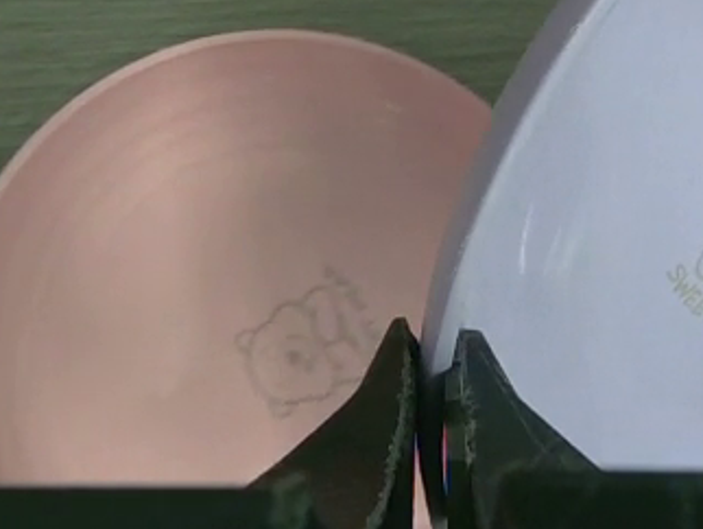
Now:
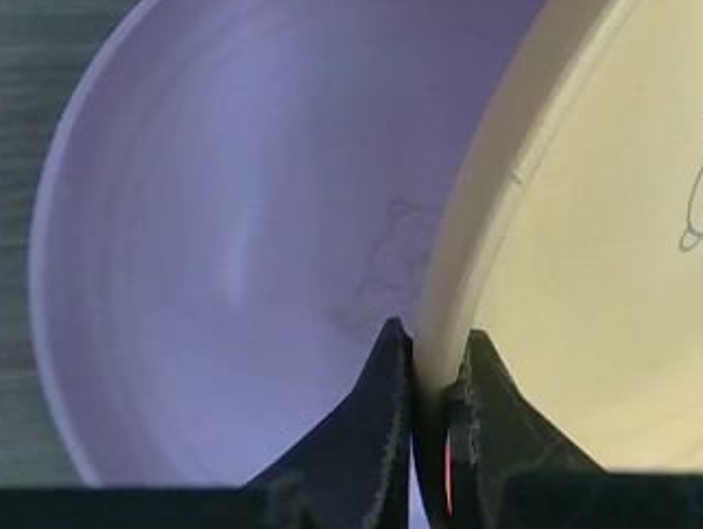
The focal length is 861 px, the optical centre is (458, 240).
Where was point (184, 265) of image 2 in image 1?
[86, 375]
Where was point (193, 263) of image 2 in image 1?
[94, 372]
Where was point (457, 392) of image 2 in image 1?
on the gripper
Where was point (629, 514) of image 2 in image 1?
on the gripper
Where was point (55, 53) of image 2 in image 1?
out of view
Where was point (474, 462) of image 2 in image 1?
on the gripper
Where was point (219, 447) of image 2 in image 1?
out of view
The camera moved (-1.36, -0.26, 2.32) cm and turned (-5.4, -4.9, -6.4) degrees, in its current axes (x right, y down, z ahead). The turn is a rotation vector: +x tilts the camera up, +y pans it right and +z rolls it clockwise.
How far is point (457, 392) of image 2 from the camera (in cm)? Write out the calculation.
Same point in image 1: it moves with the camera, so can't triangulate
Estimated depth ≈ 11.7 cm
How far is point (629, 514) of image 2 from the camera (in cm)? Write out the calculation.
Same point in image 1: it moves with the camera, so can't triangulate
Estimated depth ≈ 3.4 cm
